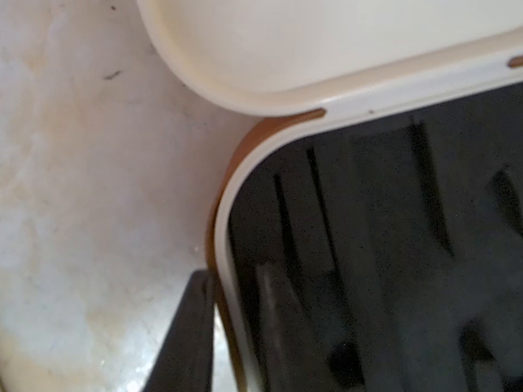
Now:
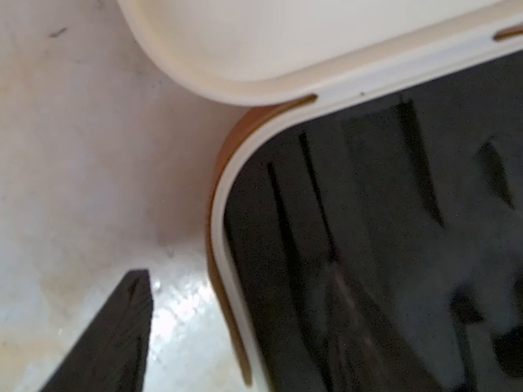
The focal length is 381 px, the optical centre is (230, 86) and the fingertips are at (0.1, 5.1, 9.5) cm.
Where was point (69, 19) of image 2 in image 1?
[123, 63]
